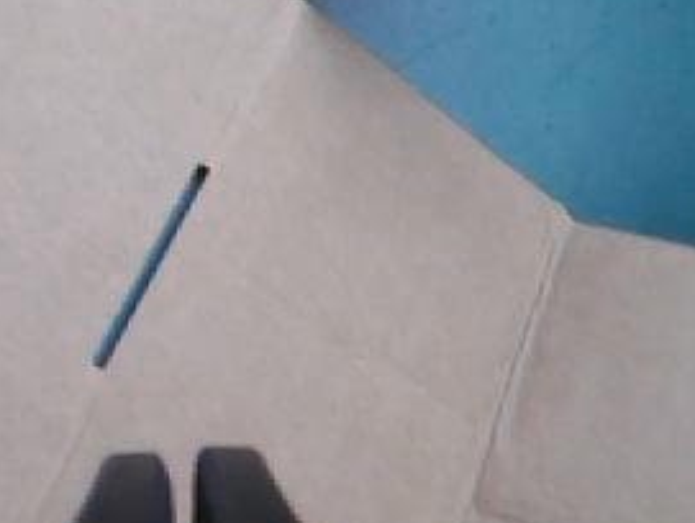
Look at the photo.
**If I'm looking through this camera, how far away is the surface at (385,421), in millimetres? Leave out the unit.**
339

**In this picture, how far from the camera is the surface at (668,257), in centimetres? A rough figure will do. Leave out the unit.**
39

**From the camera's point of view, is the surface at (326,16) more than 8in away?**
yep

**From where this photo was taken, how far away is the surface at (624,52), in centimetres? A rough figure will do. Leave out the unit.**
42

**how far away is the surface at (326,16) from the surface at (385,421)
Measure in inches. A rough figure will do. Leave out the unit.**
5

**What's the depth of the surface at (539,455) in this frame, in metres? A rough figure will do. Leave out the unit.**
0.36

